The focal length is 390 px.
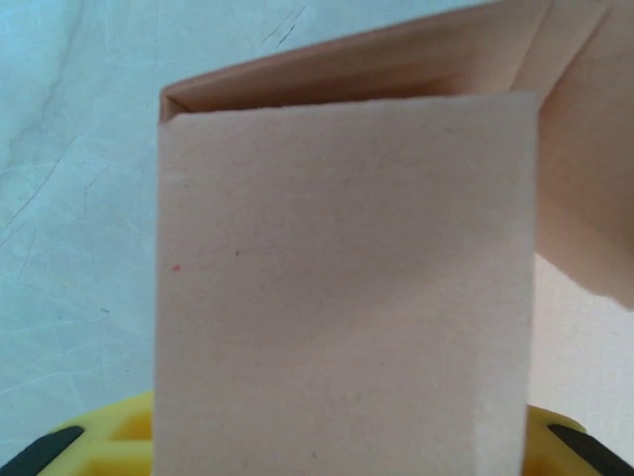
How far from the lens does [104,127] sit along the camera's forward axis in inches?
5.55

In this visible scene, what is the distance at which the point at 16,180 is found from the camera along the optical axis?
0.142 metres

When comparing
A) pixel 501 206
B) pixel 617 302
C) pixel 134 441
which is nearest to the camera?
pixel 501 206

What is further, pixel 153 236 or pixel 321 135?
pixel 153 236

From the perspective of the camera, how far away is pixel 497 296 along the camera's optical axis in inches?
1.42

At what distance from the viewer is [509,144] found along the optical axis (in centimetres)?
3.6

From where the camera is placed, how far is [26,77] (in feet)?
0.465

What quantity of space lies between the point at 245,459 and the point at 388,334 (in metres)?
0.020

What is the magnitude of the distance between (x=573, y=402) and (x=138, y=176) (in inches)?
6.91

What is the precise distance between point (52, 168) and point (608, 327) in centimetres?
20.9

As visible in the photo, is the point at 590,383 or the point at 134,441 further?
the point at 590,383

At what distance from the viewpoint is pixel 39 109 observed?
5.57 inches

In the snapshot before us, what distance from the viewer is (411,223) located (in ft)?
0.121

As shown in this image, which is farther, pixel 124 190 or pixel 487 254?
pixel 124 190

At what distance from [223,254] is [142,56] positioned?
5.25 inches

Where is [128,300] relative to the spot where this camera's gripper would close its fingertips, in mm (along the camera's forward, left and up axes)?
(48, 67, 13)

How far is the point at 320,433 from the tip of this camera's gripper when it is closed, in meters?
0.057

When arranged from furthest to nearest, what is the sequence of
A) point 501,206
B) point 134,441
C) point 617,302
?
point 617,302
point 134,441
point 501,206

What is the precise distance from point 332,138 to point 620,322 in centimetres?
15.1

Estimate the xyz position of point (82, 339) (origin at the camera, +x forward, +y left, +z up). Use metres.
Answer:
(0.141, 0.083, -0.037)

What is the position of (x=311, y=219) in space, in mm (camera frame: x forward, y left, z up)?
(38, 0, 2)

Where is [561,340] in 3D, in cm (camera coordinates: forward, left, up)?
(13.7, -8.9, -3.6)

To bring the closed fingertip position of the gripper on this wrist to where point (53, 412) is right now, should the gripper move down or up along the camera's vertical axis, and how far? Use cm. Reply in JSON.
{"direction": "down", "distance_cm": 2.8}

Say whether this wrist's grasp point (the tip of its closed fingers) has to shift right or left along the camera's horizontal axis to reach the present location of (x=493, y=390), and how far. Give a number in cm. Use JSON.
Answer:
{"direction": "right", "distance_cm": 1.7}

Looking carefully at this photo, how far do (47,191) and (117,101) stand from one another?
4.2 centimetres

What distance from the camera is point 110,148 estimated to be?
14.1cm

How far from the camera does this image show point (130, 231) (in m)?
0.141
